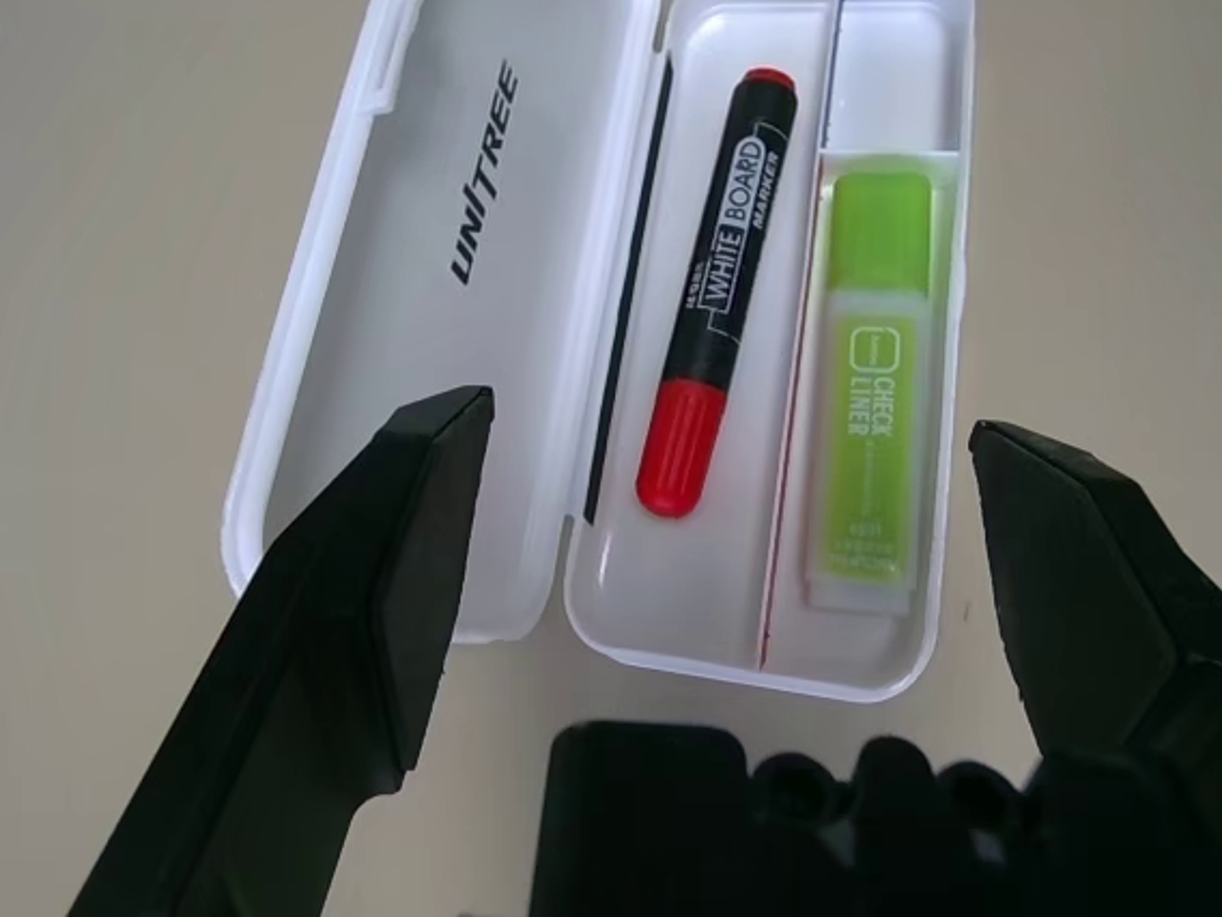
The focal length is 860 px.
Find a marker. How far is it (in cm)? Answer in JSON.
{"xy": [717, 315], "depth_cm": 21.6}
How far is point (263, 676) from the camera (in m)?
0.072
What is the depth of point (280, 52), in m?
0.296
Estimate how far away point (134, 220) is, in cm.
28.4
